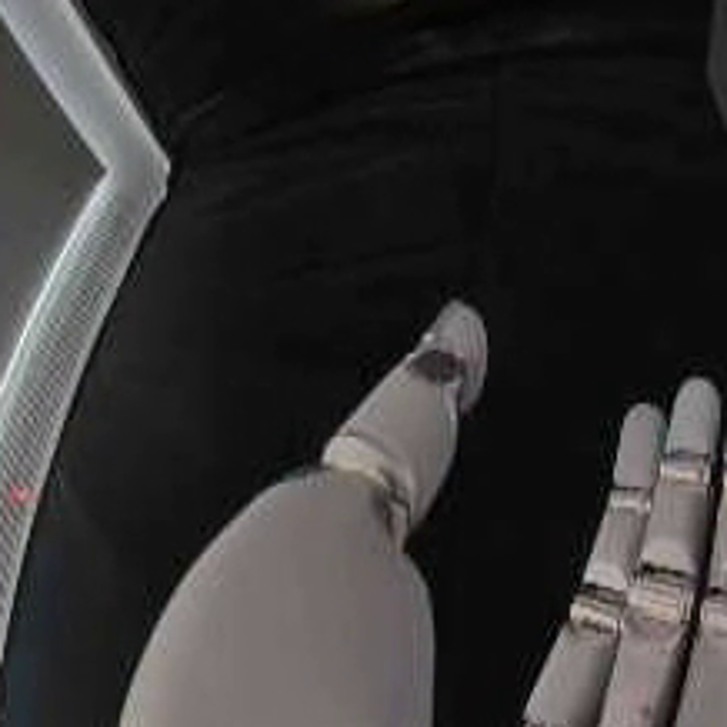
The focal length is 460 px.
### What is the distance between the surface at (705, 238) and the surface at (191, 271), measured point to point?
4.2 ft

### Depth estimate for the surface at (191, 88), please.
5.2 ft

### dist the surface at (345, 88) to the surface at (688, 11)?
3.2 ft

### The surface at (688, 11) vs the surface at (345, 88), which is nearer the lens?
the surface at (688, 11)

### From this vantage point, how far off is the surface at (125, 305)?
4.8 ft

